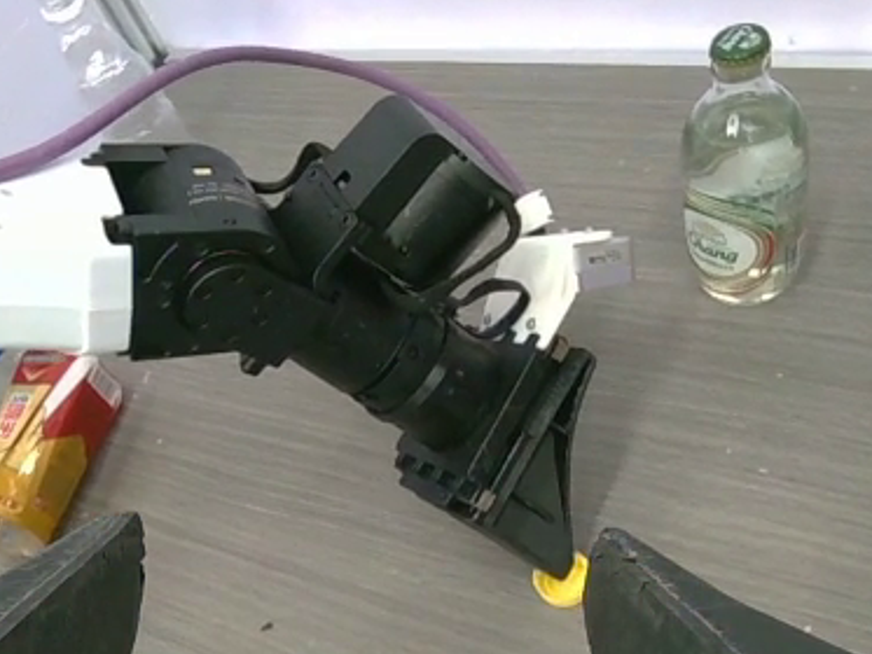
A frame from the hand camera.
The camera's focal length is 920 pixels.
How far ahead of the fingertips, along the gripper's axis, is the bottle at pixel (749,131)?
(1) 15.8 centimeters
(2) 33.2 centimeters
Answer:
2
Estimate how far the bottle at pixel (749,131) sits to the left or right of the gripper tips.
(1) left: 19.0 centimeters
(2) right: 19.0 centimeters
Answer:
2
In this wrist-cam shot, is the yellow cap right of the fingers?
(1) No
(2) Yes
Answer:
2
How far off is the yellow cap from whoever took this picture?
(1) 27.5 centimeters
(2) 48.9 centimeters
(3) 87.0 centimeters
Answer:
2
